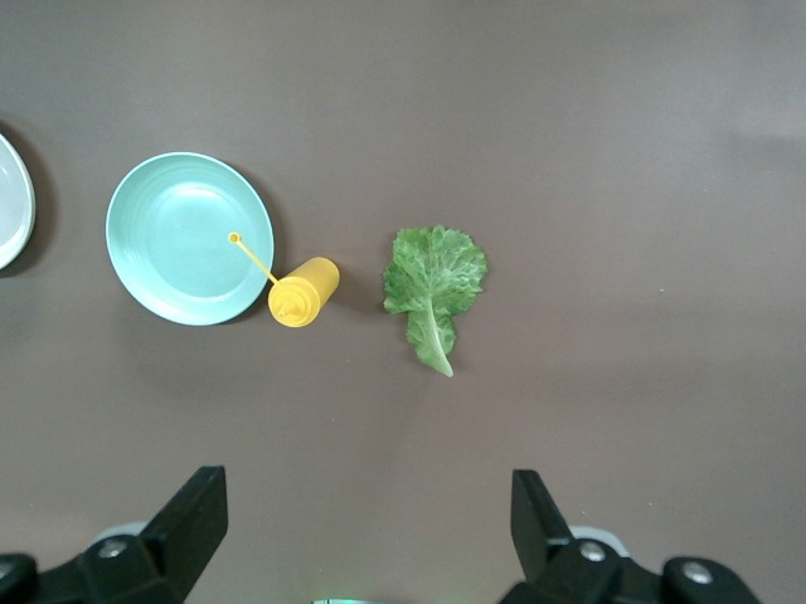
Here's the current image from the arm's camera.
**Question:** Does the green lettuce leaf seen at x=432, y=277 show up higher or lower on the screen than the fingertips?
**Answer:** higher

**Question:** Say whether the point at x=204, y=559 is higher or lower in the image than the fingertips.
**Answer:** lower

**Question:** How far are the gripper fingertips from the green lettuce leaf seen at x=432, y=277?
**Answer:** 40 cm

